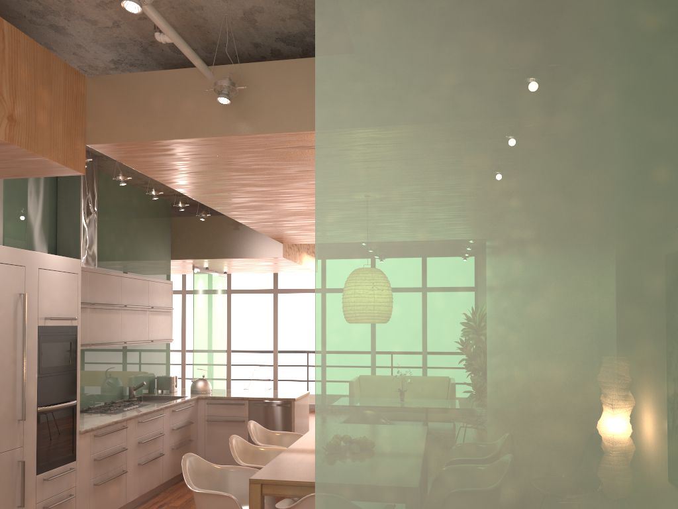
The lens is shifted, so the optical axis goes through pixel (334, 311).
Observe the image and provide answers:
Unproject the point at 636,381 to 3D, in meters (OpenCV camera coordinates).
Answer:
(0.96, 0.22, 1.85)

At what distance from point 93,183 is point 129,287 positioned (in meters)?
1.10

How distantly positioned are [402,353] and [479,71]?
0.98 m

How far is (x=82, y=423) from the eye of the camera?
5.03 metres

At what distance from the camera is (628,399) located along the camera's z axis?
1.85 metres

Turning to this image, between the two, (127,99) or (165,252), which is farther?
(165,252)

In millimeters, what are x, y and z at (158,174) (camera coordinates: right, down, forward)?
(-1223, -948, 4059)

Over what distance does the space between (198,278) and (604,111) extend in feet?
24.7

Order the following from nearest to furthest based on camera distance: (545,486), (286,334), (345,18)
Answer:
(545,486), (345,18), (286,334)

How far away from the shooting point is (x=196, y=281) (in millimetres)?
8779

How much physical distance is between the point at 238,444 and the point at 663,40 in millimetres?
3900

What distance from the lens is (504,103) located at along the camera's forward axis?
194cm

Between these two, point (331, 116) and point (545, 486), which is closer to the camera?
point (545, 486)

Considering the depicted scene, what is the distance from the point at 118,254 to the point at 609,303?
5.80 meters

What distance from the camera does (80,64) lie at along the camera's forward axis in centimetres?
370

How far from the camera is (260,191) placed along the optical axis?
181 inches

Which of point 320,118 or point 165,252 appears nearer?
point 320,118

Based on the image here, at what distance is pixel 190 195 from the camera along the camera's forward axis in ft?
15.5

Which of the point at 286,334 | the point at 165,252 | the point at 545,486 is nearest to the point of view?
the point at 545,486

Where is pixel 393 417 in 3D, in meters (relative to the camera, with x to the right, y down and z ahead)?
(0.20, 0.36, 1.99)

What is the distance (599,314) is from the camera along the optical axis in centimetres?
187

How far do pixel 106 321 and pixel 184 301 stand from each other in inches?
272

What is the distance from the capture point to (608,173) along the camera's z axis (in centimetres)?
188
